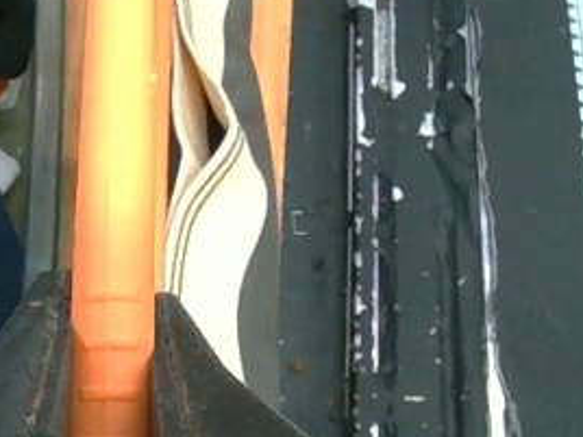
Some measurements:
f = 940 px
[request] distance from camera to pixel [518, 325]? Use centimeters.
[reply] Approx. 47.1 cm.
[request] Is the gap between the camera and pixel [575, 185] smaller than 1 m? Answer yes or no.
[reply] Yes.
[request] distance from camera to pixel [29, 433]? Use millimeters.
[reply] Approx. 85 mm.
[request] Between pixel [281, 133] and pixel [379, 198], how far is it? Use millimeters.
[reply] Approx. 60 mm.
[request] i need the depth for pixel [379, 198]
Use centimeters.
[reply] Approx. 49.3 cm.
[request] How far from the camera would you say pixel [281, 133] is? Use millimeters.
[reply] Approx. 500 mm.
